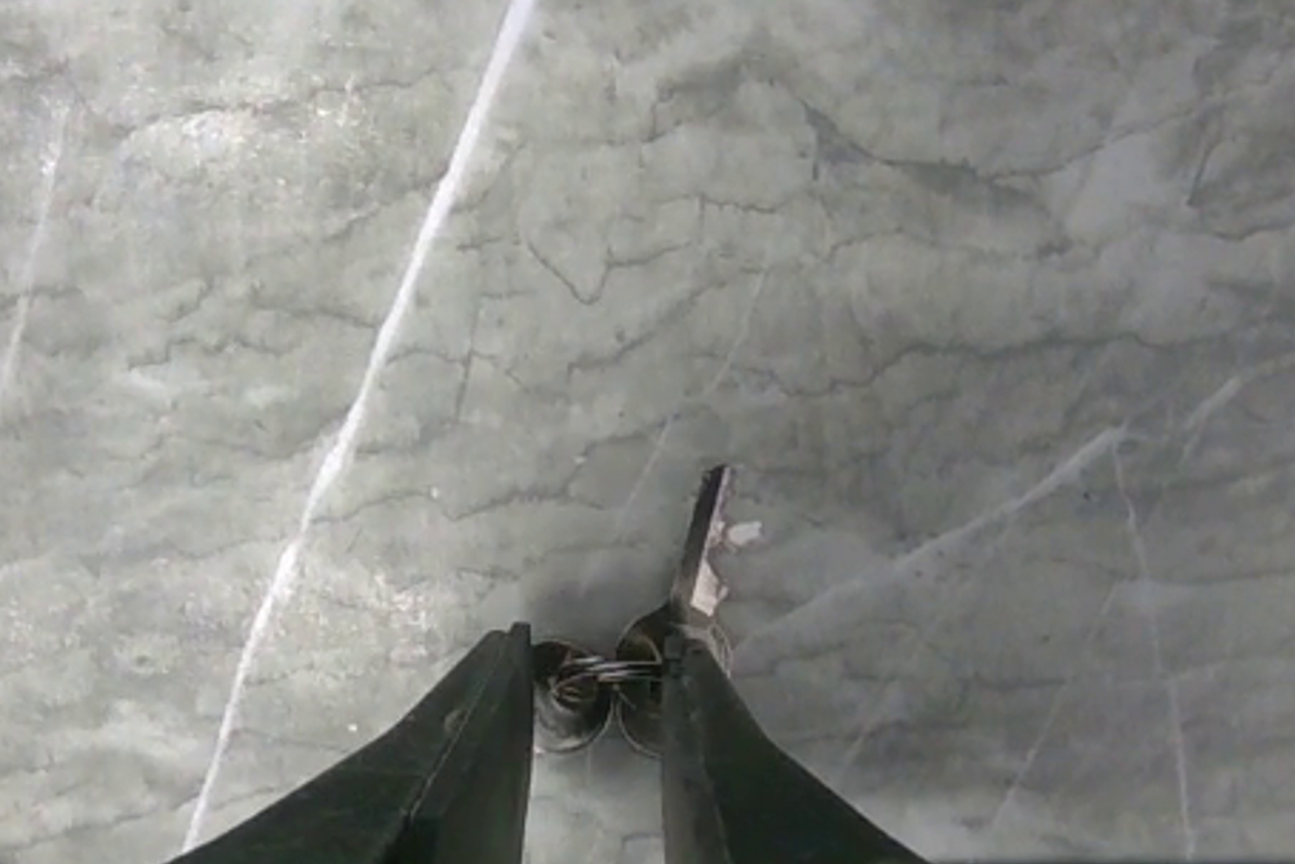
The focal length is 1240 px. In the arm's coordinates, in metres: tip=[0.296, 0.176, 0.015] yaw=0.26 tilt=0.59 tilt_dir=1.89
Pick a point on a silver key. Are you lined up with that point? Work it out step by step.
Silver key: pixel (711, 534)
Spot straight below the gripper: (595, 639)
Offset right in the picture ≈ 0.014 m
Offset up in the picture ≈ 0.014 m
Picture right, in the arm's axes = (cos(yaw), sin(yaw)) = (cos(0.26), sin(0.26)) = (0.966, 0.257)
Picture up, in the arm's axes = (-sin(yaw), cos(yaw)) = (-0.257, 0.966)
Move = offset right · picture right + offset up · picture up = 0.014 · (0.966, 0.257) + 0.014 · (-0.257, 0.966) = (0.010, 0.017) m
Goal = tip + move = (0.296, 0.176) + (0.010, 0.017) = (0.306, 0.193) m
Length of the move = √(0.010² + 0.017²) = 0.01972 m
Lined up (within 0.02 m)? 0.01972 < 0.02, so yes
